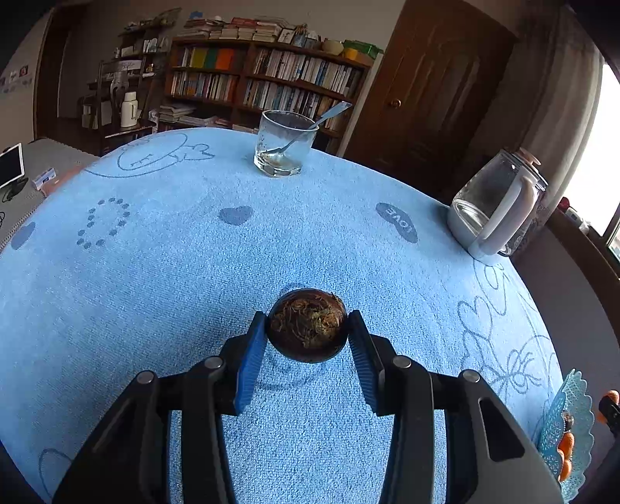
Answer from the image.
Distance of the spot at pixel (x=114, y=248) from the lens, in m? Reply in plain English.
Along the camera's viewing axis, the spot at pixel (x=114, y=248) is 0.143 meters out.
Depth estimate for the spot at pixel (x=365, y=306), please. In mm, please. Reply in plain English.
The range from the camera to the spot at pixel (x=365, y=306) is 189 millimeters.
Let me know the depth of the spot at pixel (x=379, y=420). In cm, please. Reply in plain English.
Looking through the camera, the spot at pixel (x=379, y=420) is about 12.5 centimeters away.
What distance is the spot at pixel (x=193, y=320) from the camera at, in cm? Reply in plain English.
Measured from the camera, the spot at pixel (x=193, y=320) is 13.6 centimeters away.
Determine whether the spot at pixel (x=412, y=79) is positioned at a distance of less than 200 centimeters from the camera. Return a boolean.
True
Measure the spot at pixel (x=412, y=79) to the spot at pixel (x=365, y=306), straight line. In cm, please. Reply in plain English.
Going straight from the spot at pixel (x=412, y=79) to the spot at pixel (x=365, y=306) covers 177.5 centimeters.
